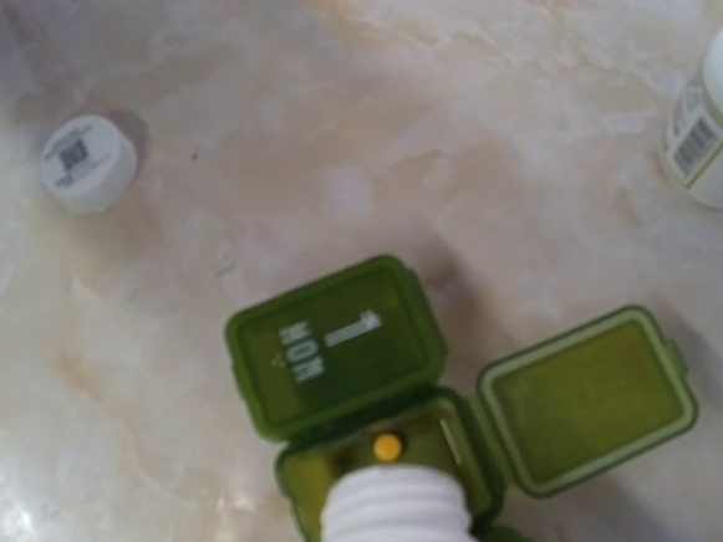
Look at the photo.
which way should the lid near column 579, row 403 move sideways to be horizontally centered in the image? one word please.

left

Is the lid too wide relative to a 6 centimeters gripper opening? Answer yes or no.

no

